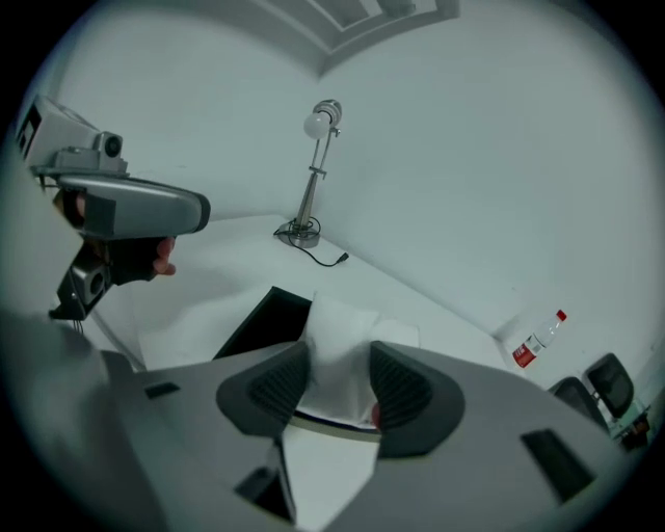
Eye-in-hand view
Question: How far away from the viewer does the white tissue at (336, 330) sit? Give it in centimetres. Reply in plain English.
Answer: The white tissue at (336, 330) is at a depth of 11.3 cm.

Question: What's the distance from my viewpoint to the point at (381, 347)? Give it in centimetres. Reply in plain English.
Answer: Seen from the camera, the point at (381, 347) lies at a depth of 9.9 cm.

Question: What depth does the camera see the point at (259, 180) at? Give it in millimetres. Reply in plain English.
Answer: The estimated depth of the point at (259, 180) from the camera is 582 mm.

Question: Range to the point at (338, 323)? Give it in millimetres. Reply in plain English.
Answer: The point at (338, 323) lies at roughly 115 mm from the camera.

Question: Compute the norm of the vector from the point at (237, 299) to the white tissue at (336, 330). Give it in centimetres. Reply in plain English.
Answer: Measured point to point, the point at (237, 299) and the white tissue at (336, 330) are 25.0 cm apart.

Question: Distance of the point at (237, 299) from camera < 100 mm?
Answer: No.

